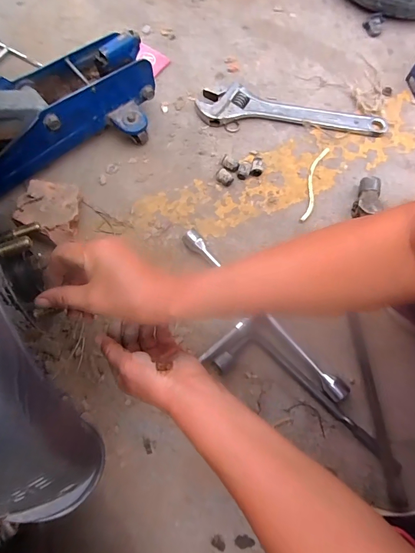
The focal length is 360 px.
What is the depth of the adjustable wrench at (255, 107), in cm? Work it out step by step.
Edge pixels: (195, 107), (381, 118)
Real size across the view ≈ 36.9 cm
Size in pixels = √((381 − 195)² + (118 − 107)²) = 186 px
Depth = focal length × real size / size in pixels = 360 × 36.9 / 186 = 71.4 cm
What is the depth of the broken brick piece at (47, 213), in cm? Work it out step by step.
Edge pixels: (13, 212), (79, 212)
Real size across the view ≈ 10.8 cm
Size in pixels = 79 − 13 = 66 px
Depth = focal length × real size / size in pixels = 360 × 10.8 / 66 = 58.9 cm
